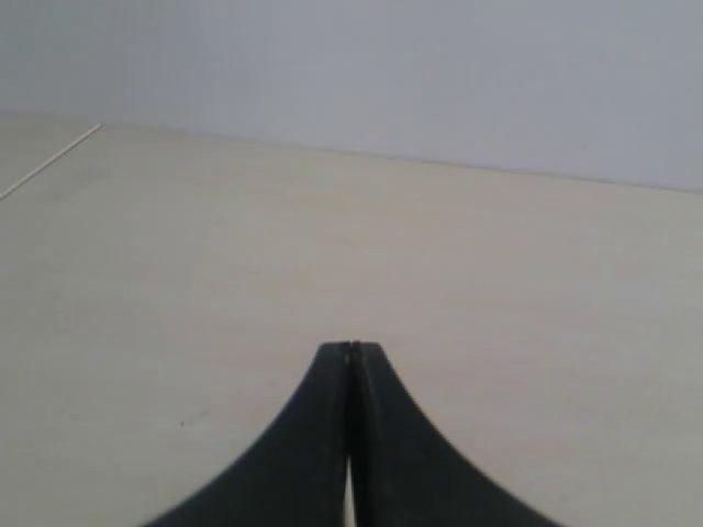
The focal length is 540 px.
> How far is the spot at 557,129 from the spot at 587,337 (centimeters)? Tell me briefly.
Between the spot at 557,129 and the spot at 587,337, the distance is 28.9cm.
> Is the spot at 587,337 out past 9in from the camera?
Yes
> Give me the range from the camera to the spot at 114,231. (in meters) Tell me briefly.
In this image, the depth of the spot at 114,231 is roughly 0.489m.
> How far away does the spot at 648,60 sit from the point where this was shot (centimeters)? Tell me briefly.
The range from the camera to the spot at 648,60 is 55.4cm.
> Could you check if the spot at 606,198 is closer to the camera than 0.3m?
No
